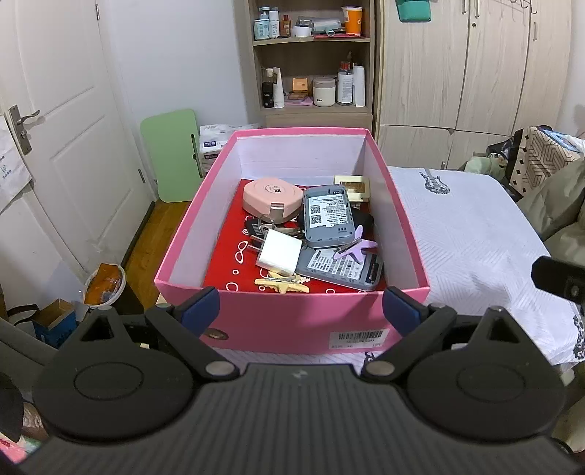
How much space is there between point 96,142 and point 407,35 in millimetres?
1522

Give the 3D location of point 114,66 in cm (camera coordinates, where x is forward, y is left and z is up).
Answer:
(110.8, 105.6, 92.6)

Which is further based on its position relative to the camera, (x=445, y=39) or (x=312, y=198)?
(x=445, y=39)

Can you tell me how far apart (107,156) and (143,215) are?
495mm

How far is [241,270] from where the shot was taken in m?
0.30

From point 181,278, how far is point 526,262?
1.548 feet

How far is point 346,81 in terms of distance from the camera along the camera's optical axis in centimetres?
105.1

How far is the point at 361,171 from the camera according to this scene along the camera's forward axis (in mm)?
433

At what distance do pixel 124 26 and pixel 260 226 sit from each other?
1581mm

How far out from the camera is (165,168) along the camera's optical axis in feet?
5.12

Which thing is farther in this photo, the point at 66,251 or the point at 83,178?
the point at 83,178

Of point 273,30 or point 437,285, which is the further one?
point 273,30

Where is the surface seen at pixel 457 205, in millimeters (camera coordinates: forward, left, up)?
(420, -282, 36)

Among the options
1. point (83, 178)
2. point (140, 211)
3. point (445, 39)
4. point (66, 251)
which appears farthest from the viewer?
point (140, 211)

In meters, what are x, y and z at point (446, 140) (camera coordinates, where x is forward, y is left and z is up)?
(1.102, -0.702, 0.405)

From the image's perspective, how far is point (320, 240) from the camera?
12.44 inches

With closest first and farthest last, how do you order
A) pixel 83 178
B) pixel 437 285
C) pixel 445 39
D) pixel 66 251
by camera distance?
pixel 437 285
pixel 445 39
pixel 66 251
pixel 83 178

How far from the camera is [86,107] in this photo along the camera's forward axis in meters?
0.95

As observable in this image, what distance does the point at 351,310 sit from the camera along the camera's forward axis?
18.9 cm

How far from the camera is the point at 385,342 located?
0.23 metres

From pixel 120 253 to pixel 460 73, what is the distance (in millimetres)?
1917

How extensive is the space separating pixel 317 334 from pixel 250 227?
0.571ft

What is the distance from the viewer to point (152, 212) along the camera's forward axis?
1.65 meters
